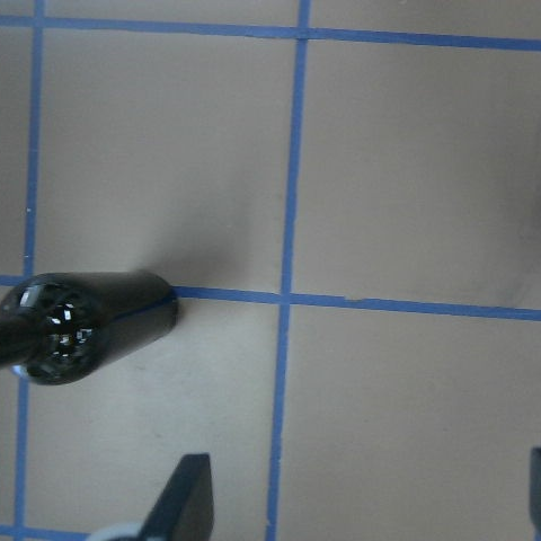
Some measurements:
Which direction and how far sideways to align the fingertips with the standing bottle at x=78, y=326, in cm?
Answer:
left 16.6
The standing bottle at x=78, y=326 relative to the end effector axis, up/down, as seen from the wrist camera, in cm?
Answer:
up 1.0
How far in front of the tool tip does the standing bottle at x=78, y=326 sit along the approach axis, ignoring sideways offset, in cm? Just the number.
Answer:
16.2
